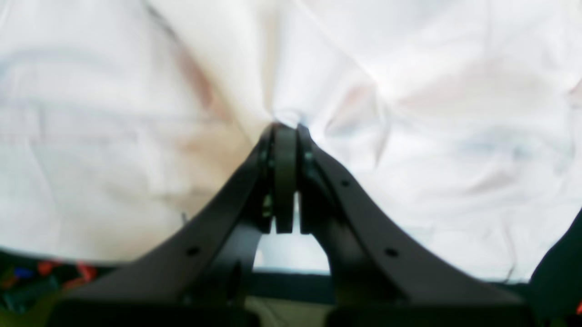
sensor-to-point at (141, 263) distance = 5.5cm
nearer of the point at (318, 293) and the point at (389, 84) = the point at (389, 84)
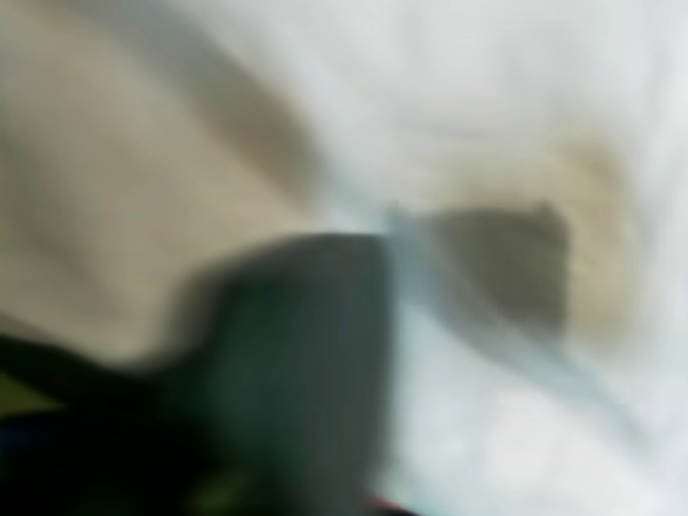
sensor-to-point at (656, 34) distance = 16.5cm
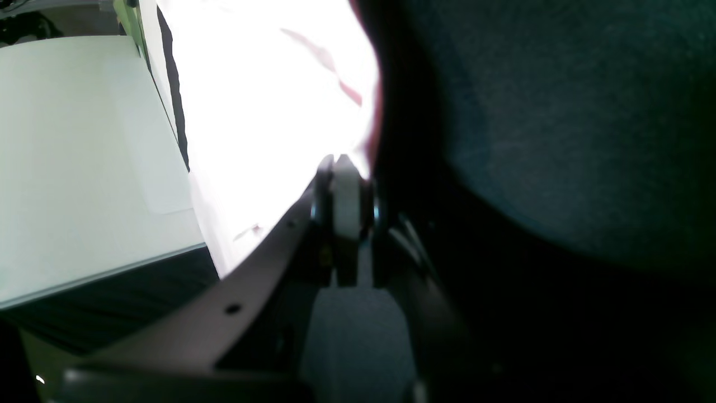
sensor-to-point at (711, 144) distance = 5.1cm
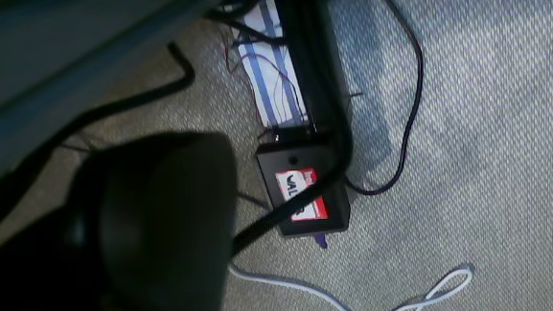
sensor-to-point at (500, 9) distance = 58.9cm
